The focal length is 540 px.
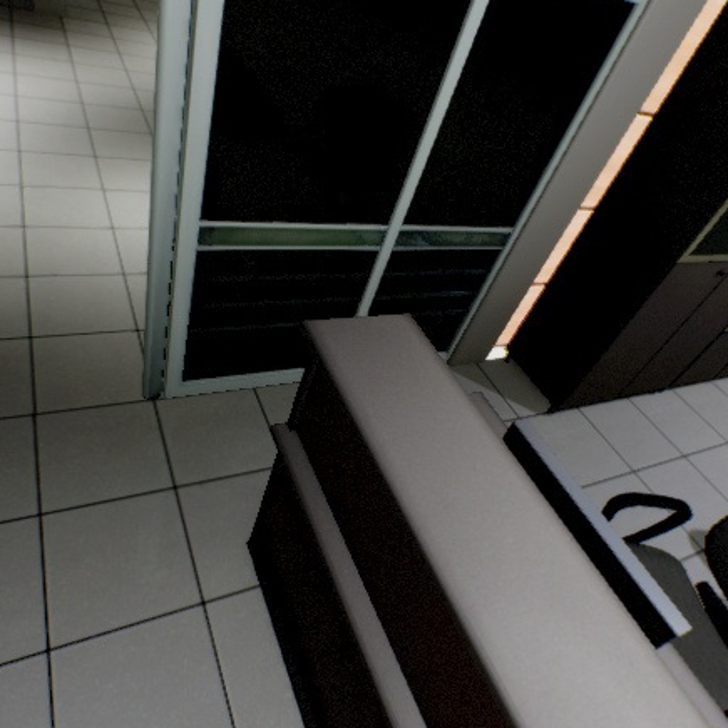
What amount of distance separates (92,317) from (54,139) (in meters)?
2.11

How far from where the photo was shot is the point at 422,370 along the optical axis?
1.36m

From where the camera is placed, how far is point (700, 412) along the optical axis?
388 centimetres

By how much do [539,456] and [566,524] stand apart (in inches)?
6.2

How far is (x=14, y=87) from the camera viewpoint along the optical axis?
438 centimetres

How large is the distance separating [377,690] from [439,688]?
160 mm

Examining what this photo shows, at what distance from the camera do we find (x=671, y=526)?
1989 mm

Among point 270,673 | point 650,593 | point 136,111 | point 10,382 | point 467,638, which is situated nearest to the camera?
point 467,638

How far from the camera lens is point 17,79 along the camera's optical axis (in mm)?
4513

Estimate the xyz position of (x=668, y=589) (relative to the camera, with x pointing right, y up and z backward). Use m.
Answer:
(1.03, -0.77, -1.90)

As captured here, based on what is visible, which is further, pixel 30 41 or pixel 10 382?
pixel 30 41

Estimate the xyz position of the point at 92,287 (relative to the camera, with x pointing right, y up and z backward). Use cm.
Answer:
(-154, 44, -295)

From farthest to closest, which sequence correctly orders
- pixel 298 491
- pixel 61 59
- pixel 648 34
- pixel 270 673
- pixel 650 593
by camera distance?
pixel 61 59 → pixel 648 34 → pixel 270 673 → pixel 298 491 → pixel 650 593

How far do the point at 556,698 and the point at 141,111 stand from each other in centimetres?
537

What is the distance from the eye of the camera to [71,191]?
140 inches

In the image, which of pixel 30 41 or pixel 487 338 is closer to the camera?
pixel 487 338

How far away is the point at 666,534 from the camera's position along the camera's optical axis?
9.59 ft

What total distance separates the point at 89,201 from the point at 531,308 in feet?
9.82

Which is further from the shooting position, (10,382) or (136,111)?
(136,111)

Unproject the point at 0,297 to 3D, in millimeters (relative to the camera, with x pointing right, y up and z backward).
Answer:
(-1894, 351, -2688)

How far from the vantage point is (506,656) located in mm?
895

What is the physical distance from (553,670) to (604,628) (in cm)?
15

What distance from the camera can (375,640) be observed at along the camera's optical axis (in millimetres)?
1274
